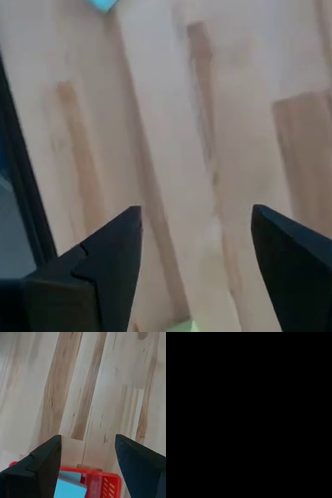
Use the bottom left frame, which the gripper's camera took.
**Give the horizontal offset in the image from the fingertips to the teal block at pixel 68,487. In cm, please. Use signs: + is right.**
-2.2

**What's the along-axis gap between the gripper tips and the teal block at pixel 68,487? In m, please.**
0.076

